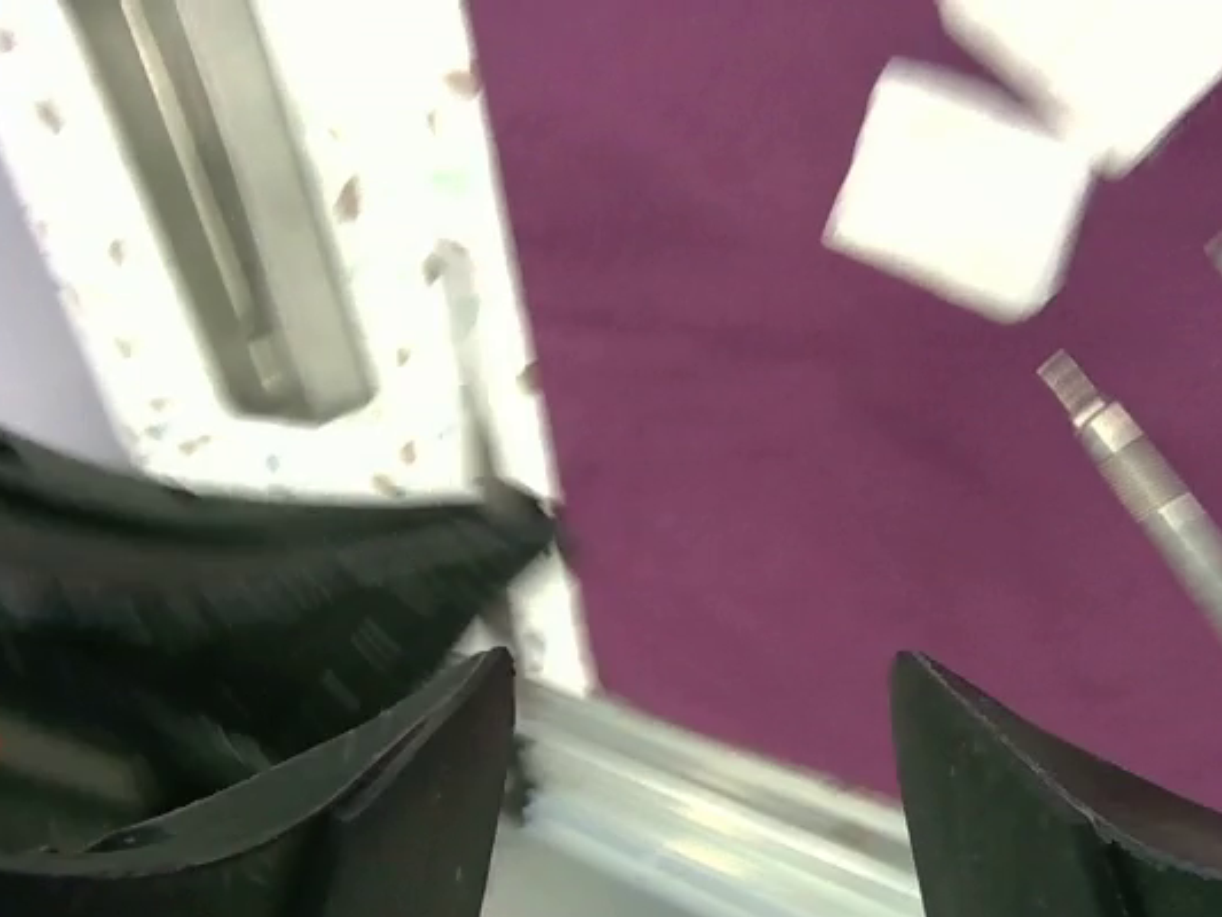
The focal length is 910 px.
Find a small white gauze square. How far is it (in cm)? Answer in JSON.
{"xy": [961, 196], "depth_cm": 25.0}
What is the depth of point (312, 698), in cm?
19.2
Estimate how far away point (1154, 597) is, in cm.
27.6
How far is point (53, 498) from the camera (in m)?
0.16
